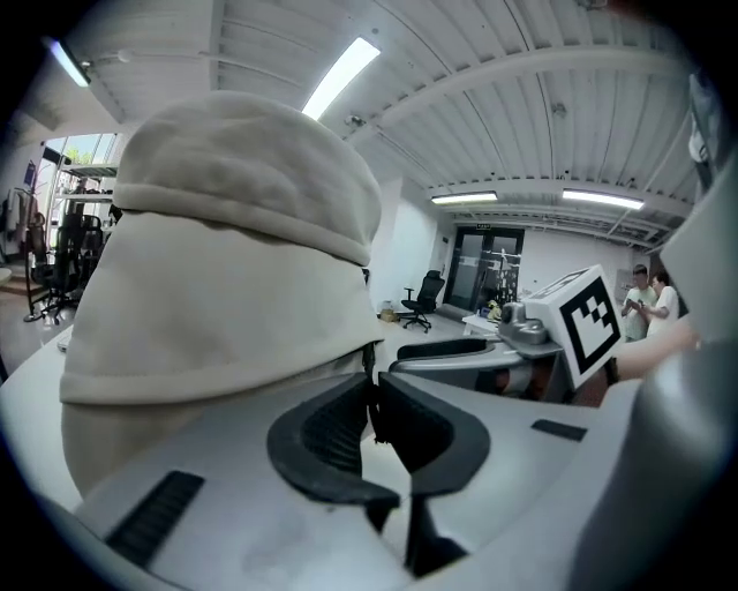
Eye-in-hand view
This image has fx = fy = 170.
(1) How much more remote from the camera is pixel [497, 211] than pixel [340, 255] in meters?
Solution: 2.95
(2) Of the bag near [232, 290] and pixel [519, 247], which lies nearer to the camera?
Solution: bag near [232, 290]
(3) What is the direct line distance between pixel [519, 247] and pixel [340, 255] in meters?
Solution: 4.73
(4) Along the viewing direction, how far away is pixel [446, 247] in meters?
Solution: 4.40
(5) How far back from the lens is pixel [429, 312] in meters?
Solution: 3.13
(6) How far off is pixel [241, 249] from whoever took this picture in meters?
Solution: 0.11
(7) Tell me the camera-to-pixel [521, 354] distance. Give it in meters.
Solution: 0.10
